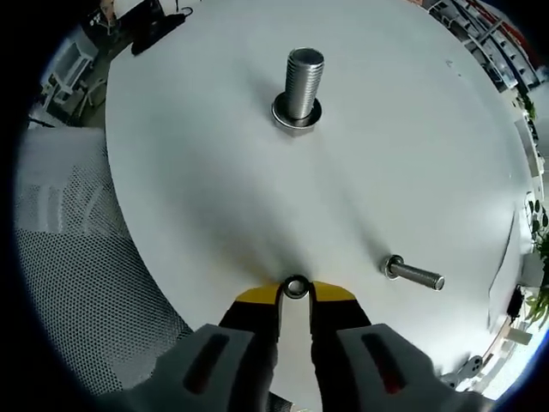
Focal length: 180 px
For this image, determine the depth of the smaller bolt near (415, 275). Give it in mm. Return JSON.

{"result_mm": 87}

Estimate the real-world distance between the spot at (211, 323) and the small metal washer near (295, 287). Give it in mm. Return JSON.

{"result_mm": 79}

Find the distance between the wide metal collar near (297, 117) and the camera. Give it in mm. Return JSON.

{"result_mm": 113}

The small metal washer near (295, 287) — depth, in mm? Return JSON.

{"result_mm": 123}

For this image, is the thick threaded stud near (302, 84) less than 50 mm away from the camera? Return JSON.

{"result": false}

What's the straight distance from the thick threaded stud near (302, 84) over to the wide metal collar near (297, 117), in mm? Return JSON.

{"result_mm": 32}

Measure the smaller bolt near (415, 275) to the spot at (210, 288), straight line. Give it in mm. Return JSON.

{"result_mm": 145}

From where the camera is, is the spot at (255, 81) the more distant one compared to the spot at (211, 323)? Return JSON.

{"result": true}

